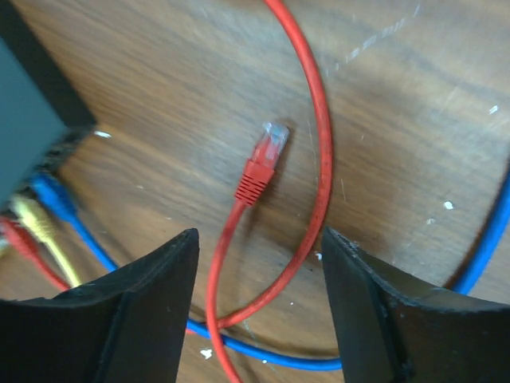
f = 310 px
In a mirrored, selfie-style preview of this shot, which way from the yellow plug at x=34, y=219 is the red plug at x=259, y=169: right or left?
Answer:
left
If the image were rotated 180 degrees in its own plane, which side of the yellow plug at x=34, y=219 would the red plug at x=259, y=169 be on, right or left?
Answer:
left
